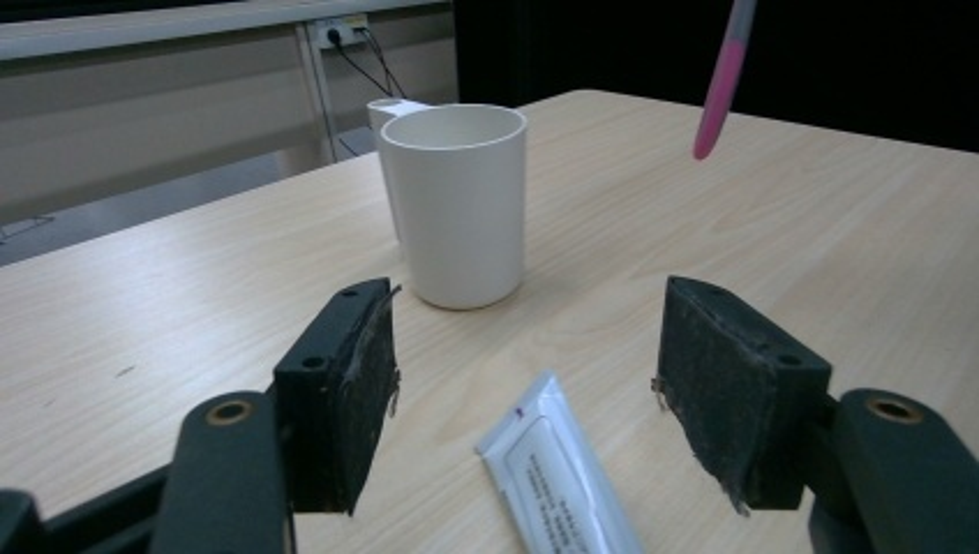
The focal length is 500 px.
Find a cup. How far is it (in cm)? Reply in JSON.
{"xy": [456, 201], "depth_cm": 23.9}
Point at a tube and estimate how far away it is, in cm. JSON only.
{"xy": [555, 462], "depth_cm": 16.2}
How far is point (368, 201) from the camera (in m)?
0.413
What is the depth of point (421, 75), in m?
1.464
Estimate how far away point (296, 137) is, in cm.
132.6
